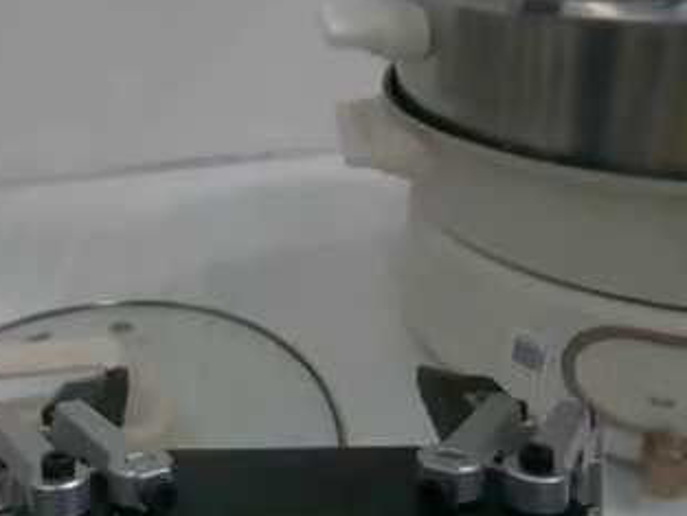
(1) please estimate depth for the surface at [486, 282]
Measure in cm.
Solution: 35.2 cm
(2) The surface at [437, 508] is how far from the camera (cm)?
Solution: 16.0 cm
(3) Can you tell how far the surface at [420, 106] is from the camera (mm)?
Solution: 355 mm
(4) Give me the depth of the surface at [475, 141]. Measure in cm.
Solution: 31.7 cm
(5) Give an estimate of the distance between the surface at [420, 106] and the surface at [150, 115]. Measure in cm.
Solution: 39.0 cm
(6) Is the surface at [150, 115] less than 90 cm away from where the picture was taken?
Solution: Yes
